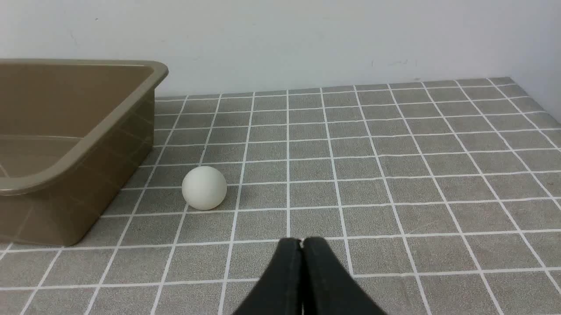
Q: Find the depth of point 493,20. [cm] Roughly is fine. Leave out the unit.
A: 54
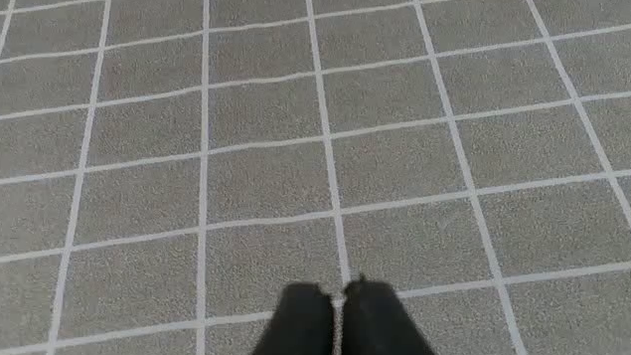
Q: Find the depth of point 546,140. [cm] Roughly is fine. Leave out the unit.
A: 33
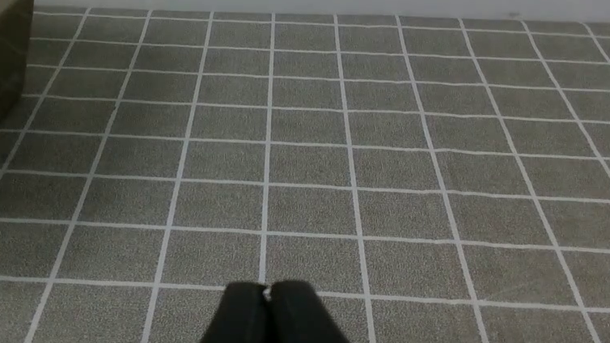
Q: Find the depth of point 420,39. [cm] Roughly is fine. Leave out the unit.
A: 56
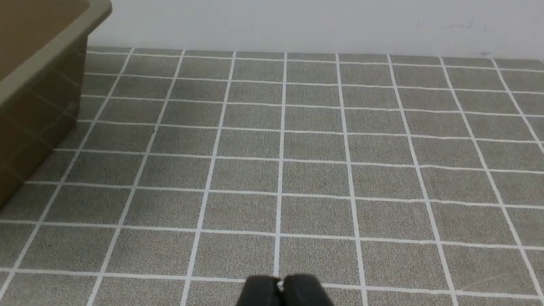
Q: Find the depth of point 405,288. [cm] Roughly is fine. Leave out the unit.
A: 34
